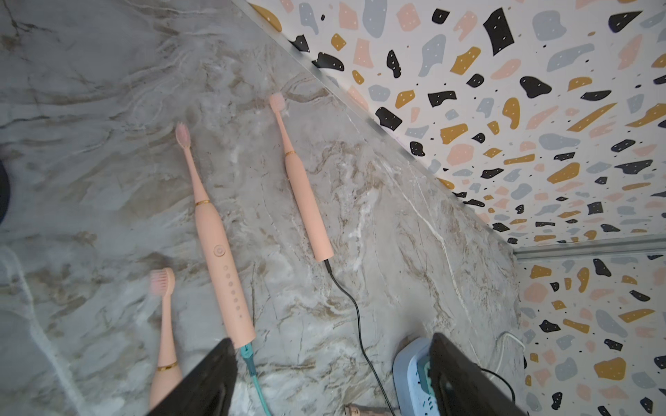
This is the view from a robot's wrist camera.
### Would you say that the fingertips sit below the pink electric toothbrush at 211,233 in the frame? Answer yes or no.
Yes.

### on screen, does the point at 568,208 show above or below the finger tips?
The point at 568,208 appears above the finger tips in the picture.

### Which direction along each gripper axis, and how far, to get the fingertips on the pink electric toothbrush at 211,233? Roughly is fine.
The TCP reaches the pink electric toothbrush at 211,233 after a tool-frame translation of 11 cm to the left, 3 cm down and 13 cm forward.

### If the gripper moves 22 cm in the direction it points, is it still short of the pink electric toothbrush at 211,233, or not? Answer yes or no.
No.

